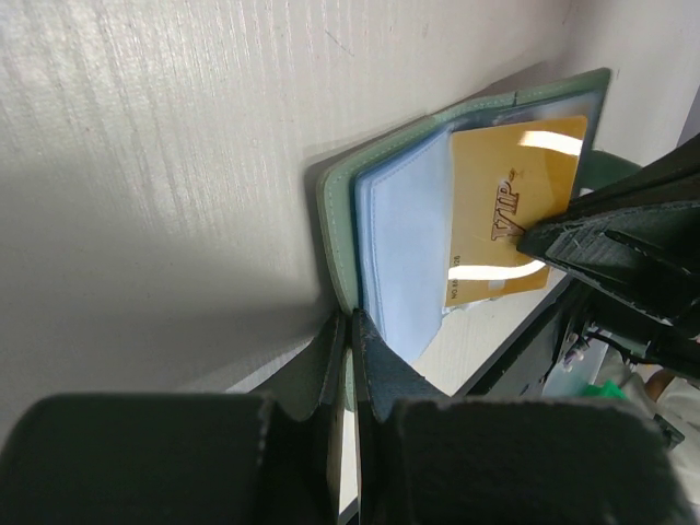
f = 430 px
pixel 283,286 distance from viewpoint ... 126 mm
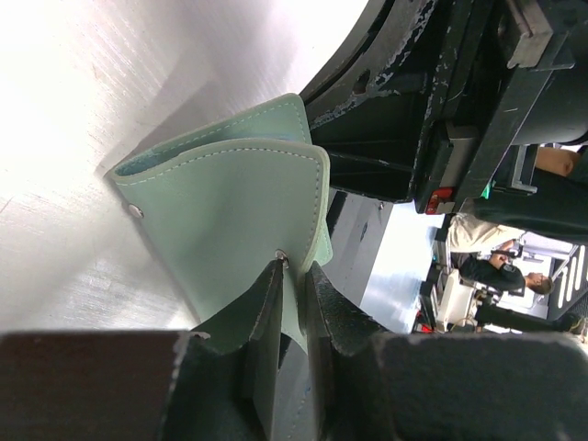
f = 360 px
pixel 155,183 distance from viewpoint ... 135 mm
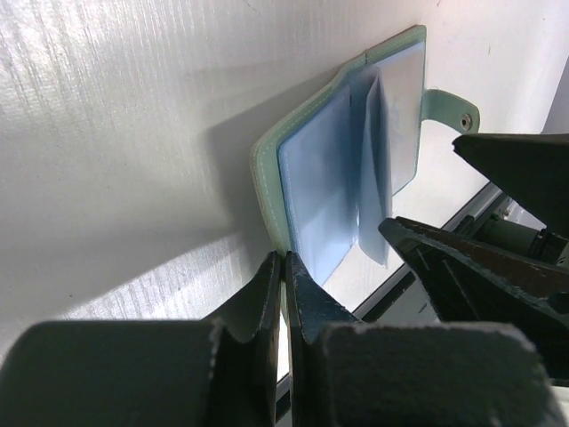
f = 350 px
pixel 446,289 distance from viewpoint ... 157 mm
